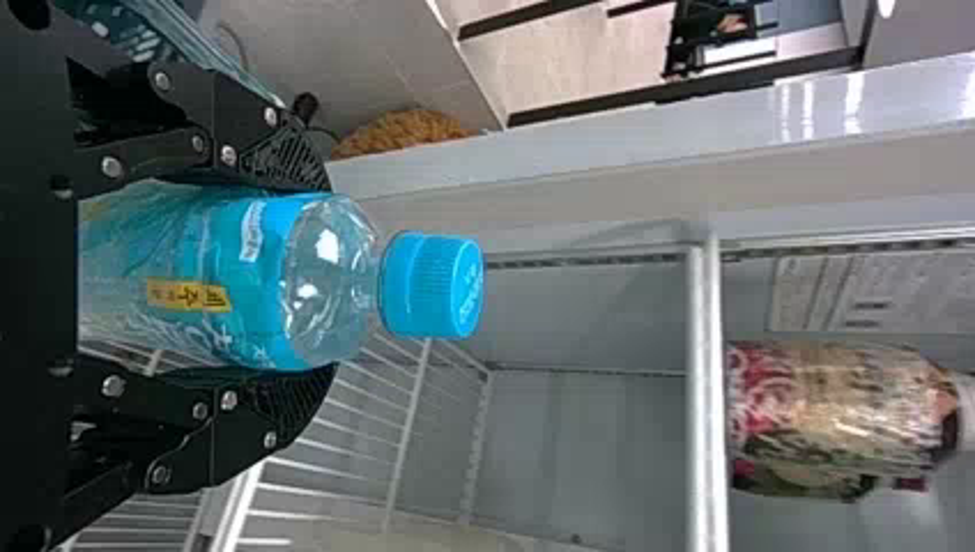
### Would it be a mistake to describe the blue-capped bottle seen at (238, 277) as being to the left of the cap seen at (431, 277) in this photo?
no

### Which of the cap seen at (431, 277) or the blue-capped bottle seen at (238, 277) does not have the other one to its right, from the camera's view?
the cap

